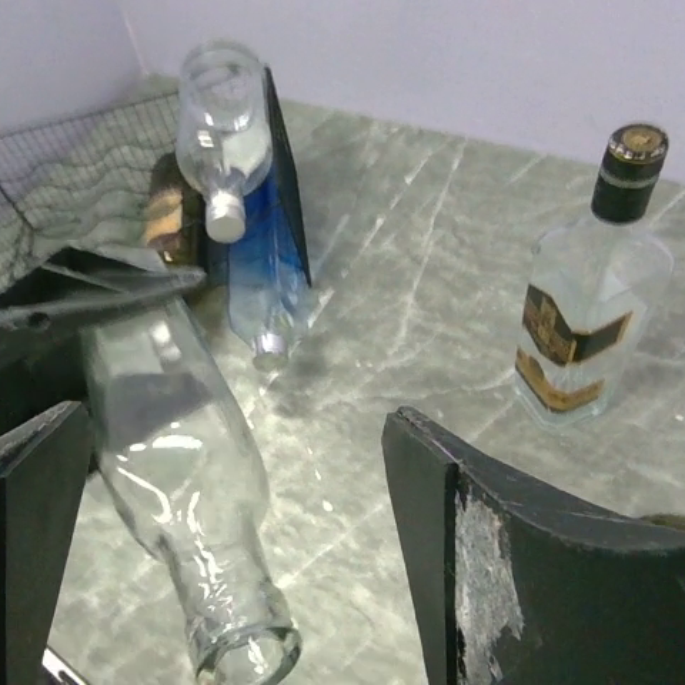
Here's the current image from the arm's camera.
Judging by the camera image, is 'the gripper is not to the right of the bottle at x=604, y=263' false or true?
True
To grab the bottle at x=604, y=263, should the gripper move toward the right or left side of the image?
Right
